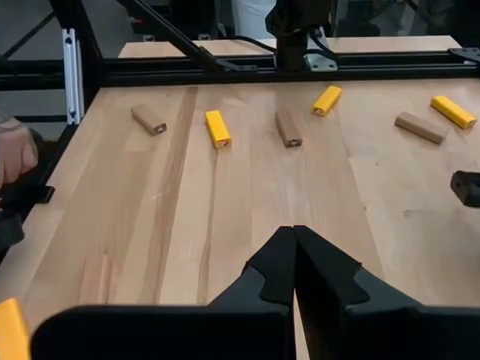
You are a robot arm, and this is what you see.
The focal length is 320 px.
How far is the yellow block at [7, 324] from the end of the gripper fingers?
=> 32.6 centimeters
